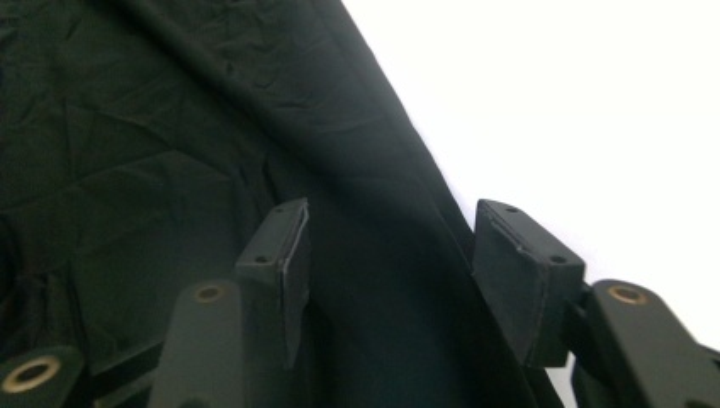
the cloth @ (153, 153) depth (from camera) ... 0.183 meters.
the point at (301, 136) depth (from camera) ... 0.178 meters.
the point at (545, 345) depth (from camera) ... 0.072 meters.
